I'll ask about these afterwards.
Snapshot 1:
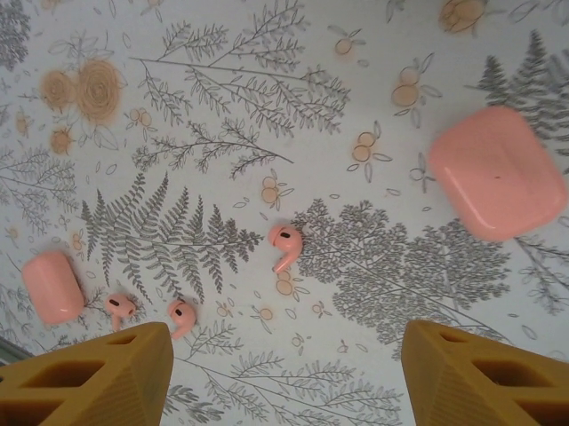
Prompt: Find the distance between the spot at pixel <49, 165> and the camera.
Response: 28.4 centimetres

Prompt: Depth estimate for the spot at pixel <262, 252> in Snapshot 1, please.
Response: 22.7 centimetres

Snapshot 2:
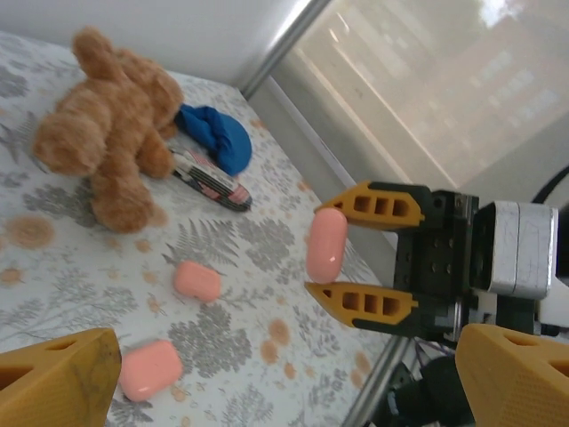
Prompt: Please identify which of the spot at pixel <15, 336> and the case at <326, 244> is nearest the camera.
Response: The case at <326, 244>

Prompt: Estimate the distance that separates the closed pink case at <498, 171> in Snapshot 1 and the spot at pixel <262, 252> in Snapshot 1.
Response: 13.8 centimetres

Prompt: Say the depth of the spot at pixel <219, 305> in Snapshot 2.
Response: 45.2 centimetres

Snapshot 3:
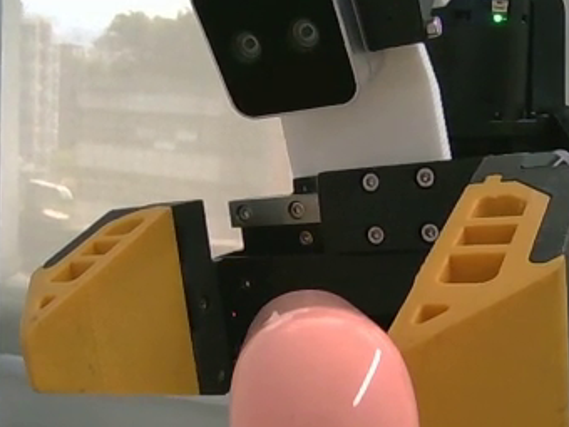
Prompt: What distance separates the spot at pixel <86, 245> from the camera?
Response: 18.6 centimetres

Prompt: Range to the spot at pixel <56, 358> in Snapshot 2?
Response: 7.4 centimetres

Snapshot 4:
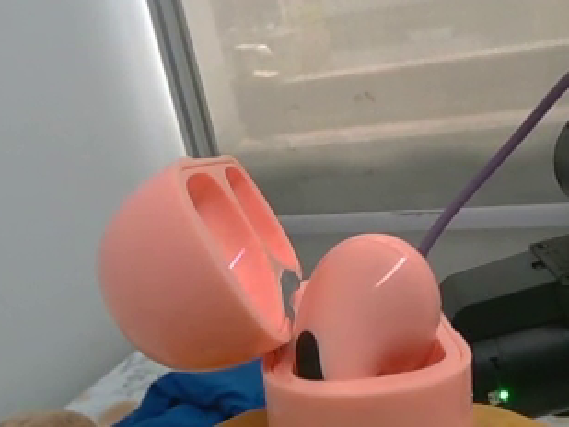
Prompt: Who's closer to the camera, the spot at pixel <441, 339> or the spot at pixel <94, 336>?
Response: The spot at pixel <441, 339>

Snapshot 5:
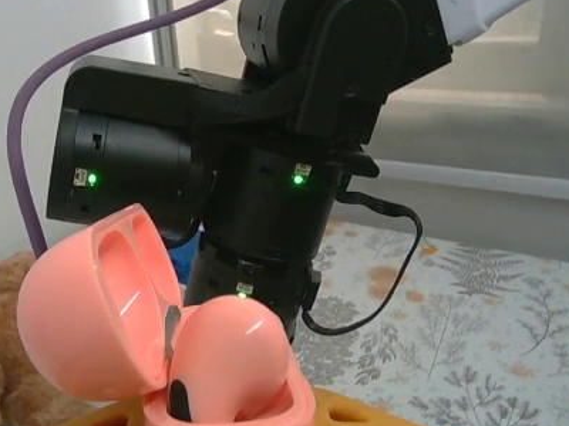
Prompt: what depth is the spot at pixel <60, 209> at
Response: 21.0 centimetres

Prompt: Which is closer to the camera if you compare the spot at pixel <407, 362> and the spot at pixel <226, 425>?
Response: The spot at pixel <226, 425>

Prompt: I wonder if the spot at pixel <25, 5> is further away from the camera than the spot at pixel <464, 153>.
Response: No

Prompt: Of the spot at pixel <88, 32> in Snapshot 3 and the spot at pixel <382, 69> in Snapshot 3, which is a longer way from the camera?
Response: The spot at pixel <88, 32> in Snapshot 3

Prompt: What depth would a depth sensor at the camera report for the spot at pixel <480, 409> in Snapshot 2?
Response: 8.3 centimetres

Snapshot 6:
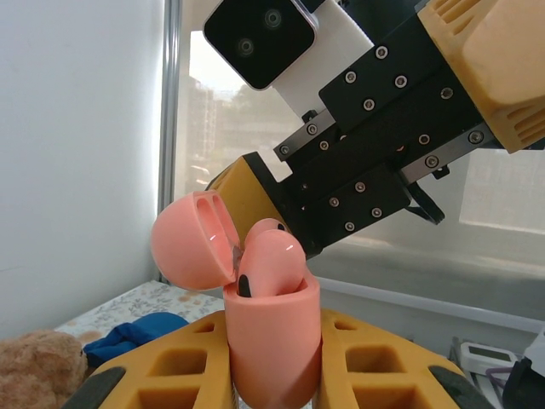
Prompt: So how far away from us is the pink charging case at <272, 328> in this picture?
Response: 6.5 centimetres

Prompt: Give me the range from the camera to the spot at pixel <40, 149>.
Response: 60.0 centimetres

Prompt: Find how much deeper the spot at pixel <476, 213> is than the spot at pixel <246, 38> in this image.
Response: 55.3 centimetres

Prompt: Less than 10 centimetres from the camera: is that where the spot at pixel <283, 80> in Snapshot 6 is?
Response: No

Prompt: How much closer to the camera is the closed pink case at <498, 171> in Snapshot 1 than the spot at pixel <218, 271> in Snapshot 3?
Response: 6.1 centimetres

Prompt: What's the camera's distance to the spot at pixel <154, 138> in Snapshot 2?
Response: 50.1 centimetres

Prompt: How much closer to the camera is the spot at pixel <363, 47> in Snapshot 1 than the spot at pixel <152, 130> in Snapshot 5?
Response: 3.1 centimetres

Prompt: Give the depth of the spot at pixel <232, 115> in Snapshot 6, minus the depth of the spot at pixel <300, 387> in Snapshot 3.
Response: 78.9 centimetres

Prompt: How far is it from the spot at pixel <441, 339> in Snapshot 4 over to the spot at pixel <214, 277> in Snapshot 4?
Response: 2.5 centimetres

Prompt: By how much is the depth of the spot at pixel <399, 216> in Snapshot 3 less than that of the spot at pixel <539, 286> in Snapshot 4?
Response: 12.0 centimetres

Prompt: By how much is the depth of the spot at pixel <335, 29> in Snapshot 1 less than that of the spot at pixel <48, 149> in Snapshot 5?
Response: 61.3 centimetres

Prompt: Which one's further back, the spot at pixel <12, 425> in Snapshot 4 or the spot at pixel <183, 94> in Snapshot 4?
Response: The spot at pixel <183, 94> in Snapshot 4

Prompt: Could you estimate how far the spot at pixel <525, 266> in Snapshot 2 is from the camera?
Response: 14.9 centimetres

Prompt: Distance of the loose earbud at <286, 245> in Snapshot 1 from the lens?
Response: 20.4 centimetres

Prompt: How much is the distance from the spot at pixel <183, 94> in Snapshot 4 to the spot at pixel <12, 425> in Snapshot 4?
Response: 48.7 centimetres

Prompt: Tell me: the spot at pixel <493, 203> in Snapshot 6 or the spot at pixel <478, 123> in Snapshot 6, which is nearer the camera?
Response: The spot at pixel <478, 123> in Snapshot 6

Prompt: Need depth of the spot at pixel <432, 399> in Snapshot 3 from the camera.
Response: 10.4 centimetres

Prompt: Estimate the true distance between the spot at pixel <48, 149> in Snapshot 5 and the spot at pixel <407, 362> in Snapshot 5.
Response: 58.1 centimetres

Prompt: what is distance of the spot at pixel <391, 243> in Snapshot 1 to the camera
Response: 19.7 centimetres

